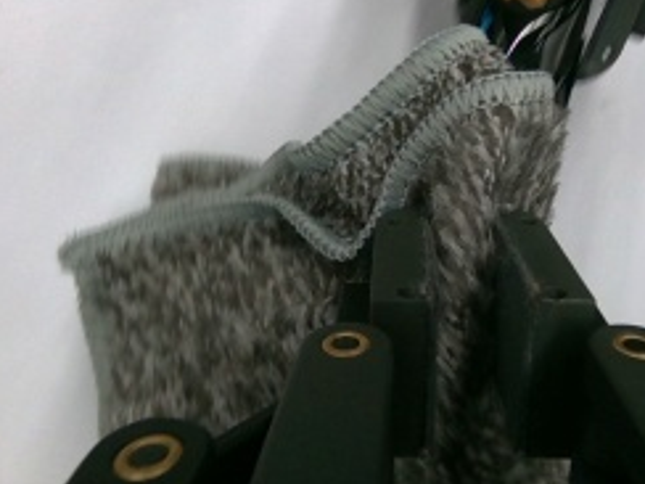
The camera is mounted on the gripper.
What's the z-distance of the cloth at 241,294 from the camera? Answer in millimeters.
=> 152
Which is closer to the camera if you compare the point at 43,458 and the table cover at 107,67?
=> point at 43,458
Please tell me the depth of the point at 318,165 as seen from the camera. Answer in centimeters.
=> 14.6
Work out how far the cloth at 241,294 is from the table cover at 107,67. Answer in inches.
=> 4.7
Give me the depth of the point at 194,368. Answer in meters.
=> 0.151
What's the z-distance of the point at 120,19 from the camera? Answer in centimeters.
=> 22.6
